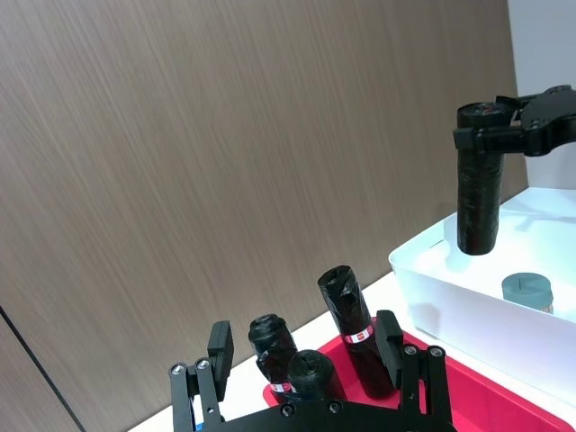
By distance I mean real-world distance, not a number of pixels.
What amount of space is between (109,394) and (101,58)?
1.494ft

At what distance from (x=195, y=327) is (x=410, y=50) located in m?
0.605

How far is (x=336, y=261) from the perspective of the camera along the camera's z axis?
0.636 m

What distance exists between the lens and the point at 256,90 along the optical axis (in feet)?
1.747

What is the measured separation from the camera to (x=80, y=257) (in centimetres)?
46.2

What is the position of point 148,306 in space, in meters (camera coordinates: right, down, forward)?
(-0.202, 0.136, 0.506)

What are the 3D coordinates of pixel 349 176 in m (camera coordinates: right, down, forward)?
(0.106, -0.061, 0.624)

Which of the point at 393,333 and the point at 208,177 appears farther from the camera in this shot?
the point at 208,177

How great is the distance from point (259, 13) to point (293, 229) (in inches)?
13.15

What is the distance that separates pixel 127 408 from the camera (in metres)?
0.510

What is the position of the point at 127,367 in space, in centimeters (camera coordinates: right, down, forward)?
(-23.2, 22.4, 50.4)

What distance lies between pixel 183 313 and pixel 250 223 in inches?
6.63

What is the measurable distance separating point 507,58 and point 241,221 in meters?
0.672

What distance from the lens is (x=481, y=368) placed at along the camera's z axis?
425 millimetres

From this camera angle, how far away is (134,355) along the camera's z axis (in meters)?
0.506

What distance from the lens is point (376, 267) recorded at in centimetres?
67.8

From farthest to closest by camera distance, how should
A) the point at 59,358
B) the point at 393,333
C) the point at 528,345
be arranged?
1. the point at 59,358
2. the point at 528,345
3. the point at 393,333

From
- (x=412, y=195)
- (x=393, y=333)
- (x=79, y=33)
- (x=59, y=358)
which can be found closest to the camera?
(x=393, y=333)

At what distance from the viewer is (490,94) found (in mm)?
747

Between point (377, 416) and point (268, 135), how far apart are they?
1.553 ft

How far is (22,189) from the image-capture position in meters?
0.425

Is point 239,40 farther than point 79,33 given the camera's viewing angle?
Yes
